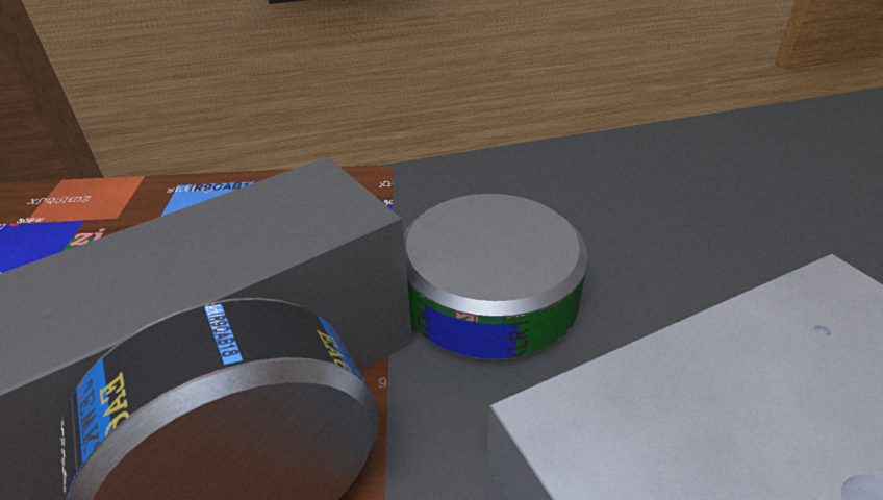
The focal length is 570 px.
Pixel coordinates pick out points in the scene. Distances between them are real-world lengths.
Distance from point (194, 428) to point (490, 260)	14.0 cm
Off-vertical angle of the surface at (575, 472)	90 deg
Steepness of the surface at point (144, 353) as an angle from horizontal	17 deg
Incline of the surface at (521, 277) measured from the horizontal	0 deg
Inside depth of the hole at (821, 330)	0.4 cm
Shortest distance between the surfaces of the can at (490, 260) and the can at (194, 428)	4.8 cm
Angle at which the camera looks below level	39 deg
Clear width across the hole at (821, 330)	0.5 cm
